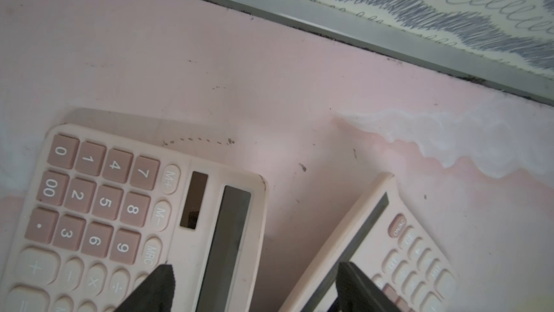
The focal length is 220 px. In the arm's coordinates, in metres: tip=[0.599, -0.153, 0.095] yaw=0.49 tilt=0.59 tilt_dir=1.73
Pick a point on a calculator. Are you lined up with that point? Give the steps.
Calculator: pixel (131, 220)
Going straight down, the gripper lands at: (244, 250)
Offset right in the image ≈ -0.067 m
Offset up in the image ≈ 0.015 m
Image right, in the arm's axes = (cos(yaw), sin(yaw)) = (cos(0.49), sin(0.49)) = (0.882, 0.471)
Image up, in the arm's axes = (-sin(yaw), cos(yaw)) = (-0.471, 0.882)
Move = offset right × image right + offset up × image up = -0.067 × (0.882, 0.471) + 0.015 × (-0.471, 0.882) = (-0.066, -0.018) m
Goal = tip + move = (0.599, -0.153) + (-0.066, -0.018) = (0.533, -0.171) m
Length of the move = √((-0.066)² + (-0.018)²) = 0.068 m
Lined up (within 0.02 m)? 0.068 ≥ 0.02, so no
